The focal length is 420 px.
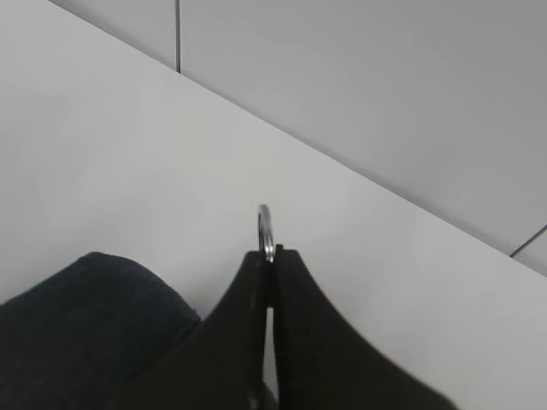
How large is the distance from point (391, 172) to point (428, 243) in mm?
76

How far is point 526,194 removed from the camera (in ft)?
1.14

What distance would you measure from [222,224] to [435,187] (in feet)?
0.66

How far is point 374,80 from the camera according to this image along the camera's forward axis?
0.35 metres

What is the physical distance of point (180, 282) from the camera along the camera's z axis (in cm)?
34.0

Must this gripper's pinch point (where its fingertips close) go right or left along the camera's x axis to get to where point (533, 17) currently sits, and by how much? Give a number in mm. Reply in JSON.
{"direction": "right", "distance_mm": 161}

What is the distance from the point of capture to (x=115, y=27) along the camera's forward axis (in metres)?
0.50

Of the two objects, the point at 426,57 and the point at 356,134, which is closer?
the point at 426,57

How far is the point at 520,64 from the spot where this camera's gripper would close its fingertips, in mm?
256

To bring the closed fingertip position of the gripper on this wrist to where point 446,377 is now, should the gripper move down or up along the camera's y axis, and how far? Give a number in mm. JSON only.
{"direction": "down", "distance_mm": 120}

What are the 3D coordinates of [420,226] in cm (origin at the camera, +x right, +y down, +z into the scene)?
(14.0, 3.6, 40.7)

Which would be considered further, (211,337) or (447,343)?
(447,343)

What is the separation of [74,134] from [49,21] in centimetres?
18.6

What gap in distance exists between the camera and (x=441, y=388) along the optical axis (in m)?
0.32

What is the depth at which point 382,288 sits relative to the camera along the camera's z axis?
0.36m

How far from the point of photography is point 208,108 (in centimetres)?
45.9

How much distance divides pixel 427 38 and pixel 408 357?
0.24 meters

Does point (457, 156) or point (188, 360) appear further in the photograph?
point (457, 156)

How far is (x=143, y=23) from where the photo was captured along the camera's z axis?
467mm

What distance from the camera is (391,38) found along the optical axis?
1.055 ft

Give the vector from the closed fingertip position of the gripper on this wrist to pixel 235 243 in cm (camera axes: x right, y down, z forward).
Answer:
(-3.4, 2.2, 24.5)

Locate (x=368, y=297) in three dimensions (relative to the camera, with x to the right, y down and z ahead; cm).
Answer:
(7.9, 9.2, 35.5)

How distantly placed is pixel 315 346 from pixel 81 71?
1.545ft

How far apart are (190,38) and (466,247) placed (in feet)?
1.14

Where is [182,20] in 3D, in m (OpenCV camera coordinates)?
(-0.095, -0.173, 0.431)

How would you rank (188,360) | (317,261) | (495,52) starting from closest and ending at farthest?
1. (188,360)
2. (495,52)
3. (317,261)

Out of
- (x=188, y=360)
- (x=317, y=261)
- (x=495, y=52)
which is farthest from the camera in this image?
(x=317, y=261)
